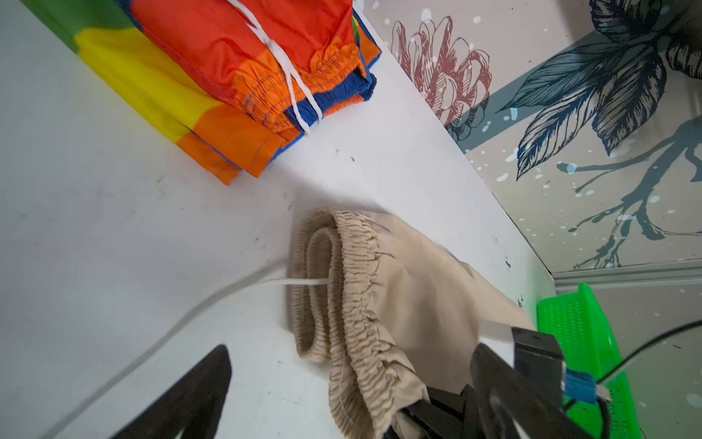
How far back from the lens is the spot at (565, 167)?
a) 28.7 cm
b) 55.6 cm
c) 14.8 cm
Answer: b
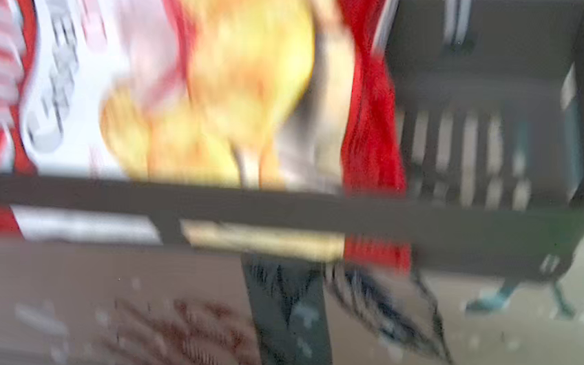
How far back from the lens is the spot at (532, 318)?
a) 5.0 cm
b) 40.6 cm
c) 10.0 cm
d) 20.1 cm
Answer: b
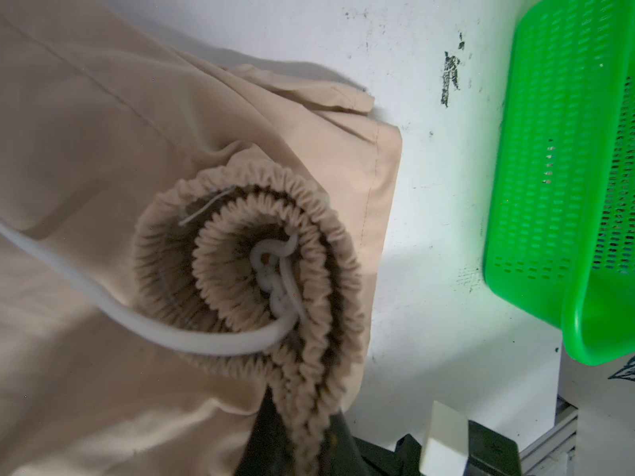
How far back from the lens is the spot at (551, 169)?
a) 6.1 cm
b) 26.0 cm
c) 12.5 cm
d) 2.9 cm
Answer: b
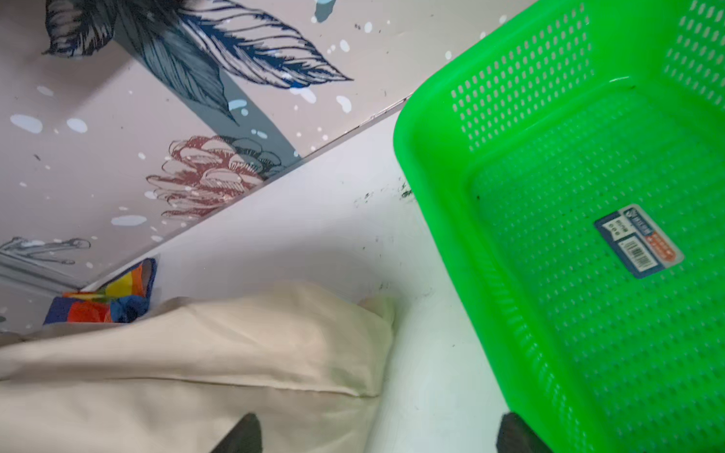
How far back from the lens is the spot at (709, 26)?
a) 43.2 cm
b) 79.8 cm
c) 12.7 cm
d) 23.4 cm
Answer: d
